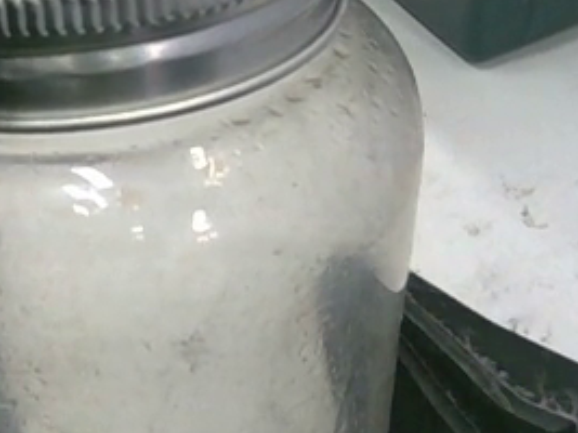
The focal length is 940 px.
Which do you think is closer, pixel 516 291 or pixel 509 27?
pixel 516 291

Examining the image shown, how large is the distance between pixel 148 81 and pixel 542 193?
537 mm

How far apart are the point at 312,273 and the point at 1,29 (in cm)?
3.3

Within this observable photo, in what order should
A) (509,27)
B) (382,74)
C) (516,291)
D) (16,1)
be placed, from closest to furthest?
(16,1)
(382,74)
(516,291)
(509,27)

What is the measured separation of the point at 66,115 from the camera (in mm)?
69

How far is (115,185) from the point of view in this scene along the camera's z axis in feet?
0.23

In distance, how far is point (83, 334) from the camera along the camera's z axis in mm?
74

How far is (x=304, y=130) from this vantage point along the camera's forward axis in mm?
78

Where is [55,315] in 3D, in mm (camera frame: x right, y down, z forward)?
(-18, 8, 73)

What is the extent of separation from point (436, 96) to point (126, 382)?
59.3 centimetres

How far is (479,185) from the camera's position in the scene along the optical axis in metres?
0.59

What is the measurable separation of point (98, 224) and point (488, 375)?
0.149 feet

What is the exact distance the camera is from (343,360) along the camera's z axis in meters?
0.09

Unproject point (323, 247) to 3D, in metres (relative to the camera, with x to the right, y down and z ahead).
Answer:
(0.003, 0.003, 0.081)

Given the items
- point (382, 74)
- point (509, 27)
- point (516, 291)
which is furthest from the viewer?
point (509, 27)

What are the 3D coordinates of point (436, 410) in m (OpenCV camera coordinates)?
(0.015, 0.020, 0.105)

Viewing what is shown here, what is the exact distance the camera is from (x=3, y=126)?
6.8 centimetres

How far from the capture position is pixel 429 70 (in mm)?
670

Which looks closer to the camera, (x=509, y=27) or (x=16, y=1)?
(x=16, y=1)

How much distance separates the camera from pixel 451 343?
0.11 metres
